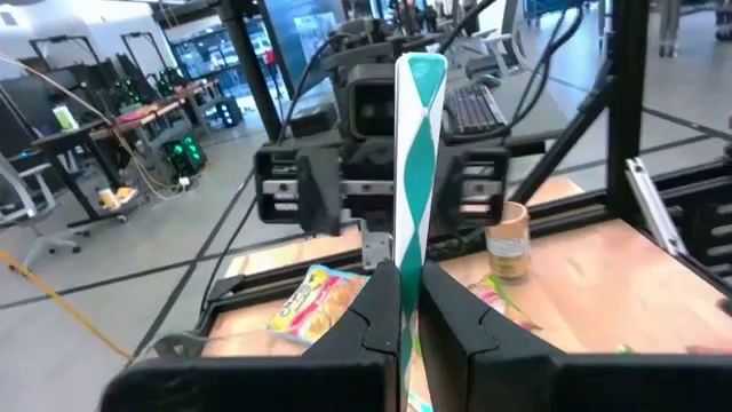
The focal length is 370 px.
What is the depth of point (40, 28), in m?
3.905
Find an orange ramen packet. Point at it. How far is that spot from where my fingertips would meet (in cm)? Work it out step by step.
Where the fingertips would meet: pixel (403, 274), depth ≈ 11.0 cm
Orange ramen packet: pixel (313, 309), depth ≈ 55.3 cm
Ahead = object depth - fingertip depth = 55.3 - 11.0 = 44.3 cm
Right of the fingertips ≈ -9.2 cm
Down from the fingertips ≈ 13.0 cm
Straight-line distance = √(ahead² + right² + down²) = √(44.3² + (-9.2)² + 13.0²) = 47.1 cm
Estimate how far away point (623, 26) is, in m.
0.475
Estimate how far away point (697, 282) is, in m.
0.465
